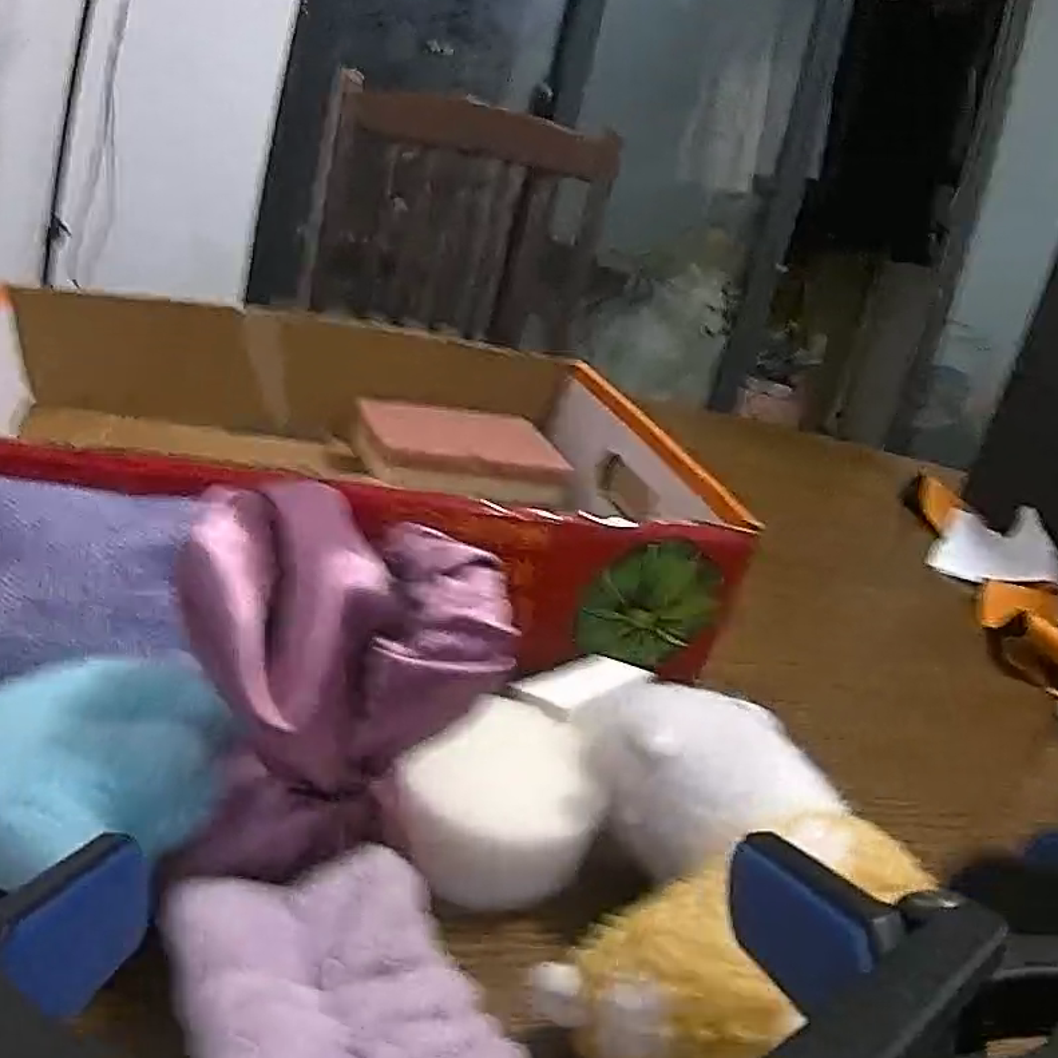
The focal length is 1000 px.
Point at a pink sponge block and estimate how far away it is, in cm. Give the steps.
Location: (502, 458)
Opposite edges: (353, 438), (571, 466)
Apparent size = √((571 − 353)² + (466 − 438)²) = 220 px
Physical size ≈ 11.2 cm
Distance = focal length × physical size / apparent size = 1000 × 11.2 / 220 = 50.9 cm
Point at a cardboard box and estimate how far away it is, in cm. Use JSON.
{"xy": [109, 392], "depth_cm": 51.6}
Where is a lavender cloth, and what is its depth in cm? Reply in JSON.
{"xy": [324, 1002], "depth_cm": 18.4}
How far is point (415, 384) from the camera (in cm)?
55.0
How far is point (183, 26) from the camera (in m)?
1.68
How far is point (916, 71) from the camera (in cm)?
270.1
